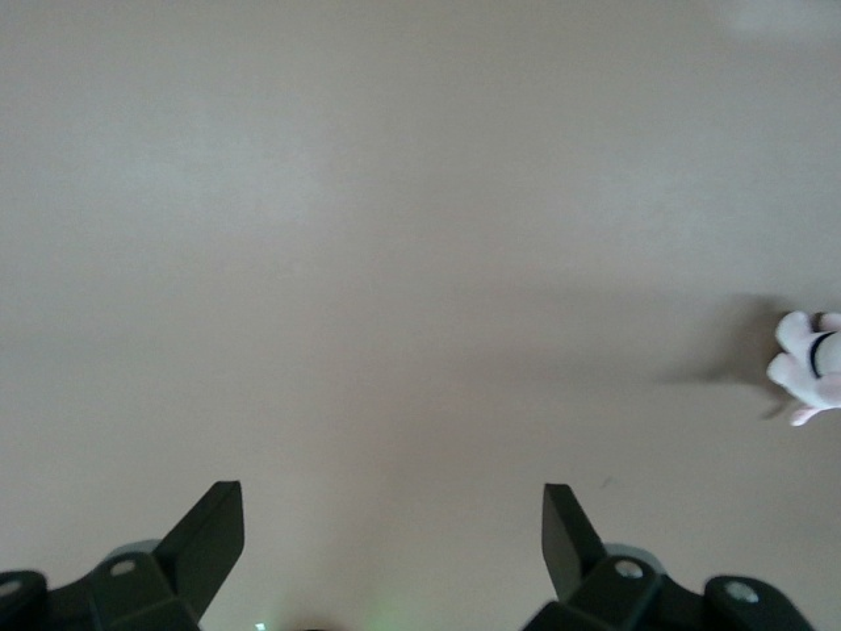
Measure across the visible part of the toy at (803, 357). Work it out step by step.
Actual span ≈ 14.2 cm
Edge pixels: (803, 313), (803, 423)
Span in pixels = 423 - 313 = 110 px
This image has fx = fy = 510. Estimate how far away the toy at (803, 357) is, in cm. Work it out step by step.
Depth = focal length * actual span / span in pixels = 510 * 14.2 / 110 = 65.8 cm
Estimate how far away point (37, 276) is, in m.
0.612
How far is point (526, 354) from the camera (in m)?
0.653
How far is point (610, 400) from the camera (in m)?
0.669
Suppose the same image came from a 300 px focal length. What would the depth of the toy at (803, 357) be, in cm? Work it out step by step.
Depth = focal length * actual span / span in pixels = 300 * 14.2 / 110 = 38.7 cm
